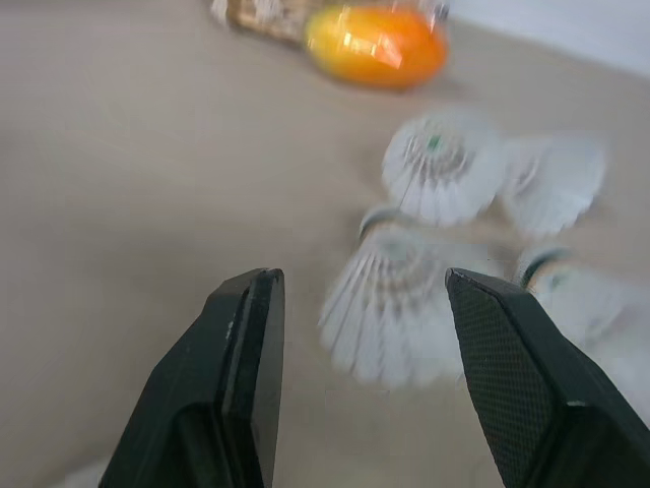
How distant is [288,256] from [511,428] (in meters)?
0.113

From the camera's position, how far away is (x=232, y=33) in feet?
1.136

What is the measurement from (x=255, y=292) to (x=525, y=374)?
0.050 metres

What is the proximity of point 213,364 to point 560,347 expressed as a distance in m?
0.056

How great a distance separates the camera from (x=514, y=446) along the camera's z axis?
0.069 meters

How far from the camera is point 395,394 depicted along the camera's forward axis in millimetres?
128

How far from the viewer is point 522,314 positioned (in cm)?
7.2

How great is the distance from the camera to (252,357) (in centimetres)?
6.6

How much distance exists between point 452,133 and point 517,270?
0.288 feet

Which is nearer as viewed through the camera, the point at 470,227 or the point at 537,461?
the point at 537,461

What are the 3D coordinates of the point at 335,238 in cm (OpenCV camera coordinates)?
(0.4, -0.2, 18.1)

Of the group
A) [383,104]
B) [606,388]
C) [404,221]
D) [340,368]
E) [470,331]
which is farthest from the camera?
[383,104]

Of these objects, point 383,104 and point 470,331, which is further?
point 383,104

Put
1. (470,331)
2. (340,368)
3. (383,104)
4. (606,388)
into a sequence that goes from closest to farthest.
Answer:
1. (606,388)
2. (470,331)
3. (340,368)
4. (383,104)

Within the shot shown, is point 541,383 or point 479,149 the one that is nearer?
point 541,383

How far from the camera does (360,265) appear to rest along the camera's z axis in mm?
171

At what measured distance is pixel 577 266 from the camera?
0.533 feet

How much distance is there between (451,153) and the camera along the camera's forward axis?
0.709 feet

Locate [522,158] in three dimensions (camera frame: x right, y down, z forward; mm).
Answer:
(105, -46, 215)

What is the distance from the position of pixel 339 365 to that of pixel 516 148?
160 millimetres

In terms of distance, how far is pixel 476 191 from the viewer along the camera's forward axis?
0.207 meters

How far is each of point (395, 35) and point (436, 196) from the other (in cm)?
15.0

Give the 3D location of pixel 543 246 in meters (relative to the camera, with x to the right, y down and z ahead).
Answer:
(0.106, 0.001, 0.195)
